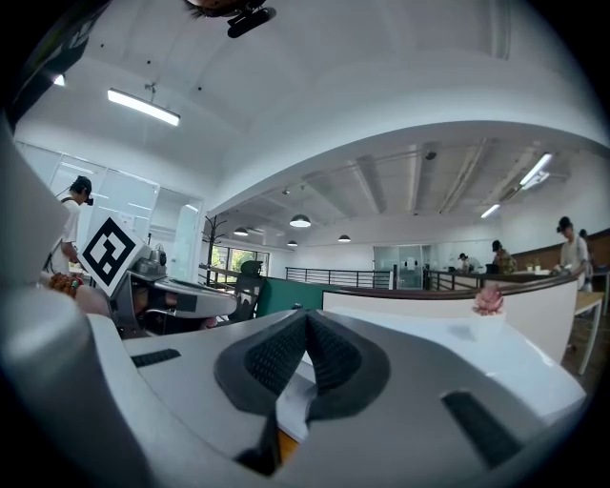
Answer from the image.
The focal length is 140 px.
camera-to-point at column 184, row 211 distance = 2.40 meters
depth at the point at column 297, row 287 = 1.06 meters
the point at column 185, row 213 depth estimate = 2.41 meters
